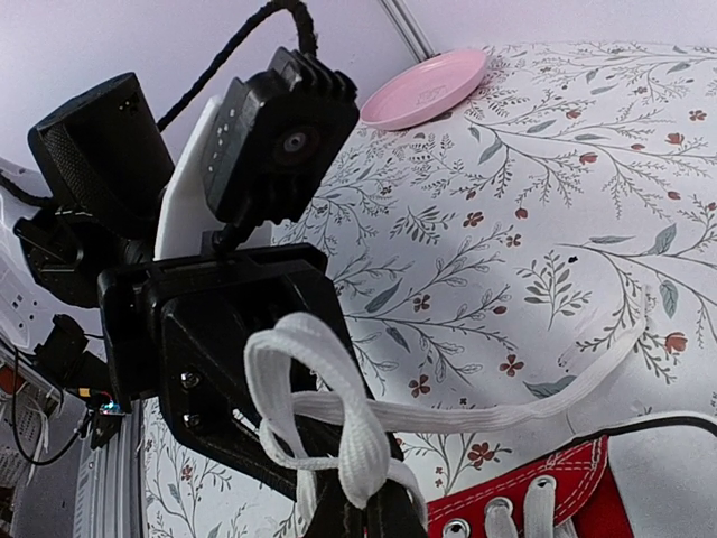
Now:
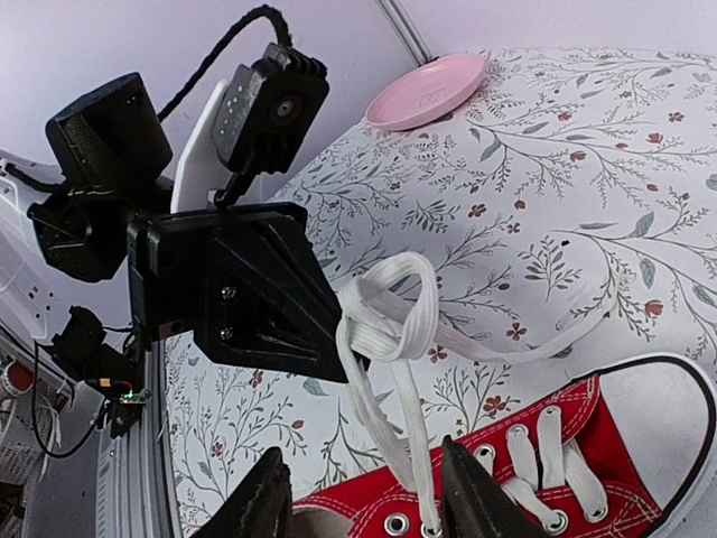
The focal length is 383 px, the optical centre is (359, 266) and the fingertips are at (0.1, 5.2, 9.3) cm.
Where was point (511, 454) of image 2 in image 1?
[488, 535]
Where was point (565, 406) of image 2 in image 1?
[561, 477]
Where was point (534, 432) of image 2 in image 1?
[520, 509]
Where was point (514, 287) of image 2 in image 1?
[511, 311]
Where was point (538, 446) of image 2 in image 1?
[523, 528]
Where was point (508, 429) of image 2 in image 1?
[488, 502]
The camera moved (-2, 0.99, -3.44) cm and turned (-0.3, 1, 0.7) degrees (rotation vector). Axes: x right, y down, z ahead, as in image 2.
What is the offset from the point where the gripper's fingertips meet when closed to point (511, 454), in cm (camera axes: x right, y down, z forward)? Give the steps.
Match in image 1: (488, 535)
Lens distortion: too large to triangulate
Depth ≈ 13.2 cm
Right of the camera ≈ 6.0 cm
Down from the camera ≈ 7.5 cm
Offset = (right, down, depth) − fingertips = (6.0, 7.5, 13.2) − (0.1, 5.2, 9.3) = (5.9, 2.3, 3.9) cm
Is that point where the fingertips would close? no
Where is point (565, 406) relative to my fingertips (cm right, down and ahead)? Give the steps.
Match in image 1: (561, 477)
Lens distortion: too large to triangulate
Depth ≈ 13.6 cm
Right of the camera ≈ 8.5 cm
Down from the camera ≈ 5.8 cm
Offset = (right, down, depth) − fingertips = (8.5, 5.8, 13.6) − (0.1, 5.2, 9.3) = (8.4, 0.6, 4.3) cm
Is that point where the fingertips would close? no
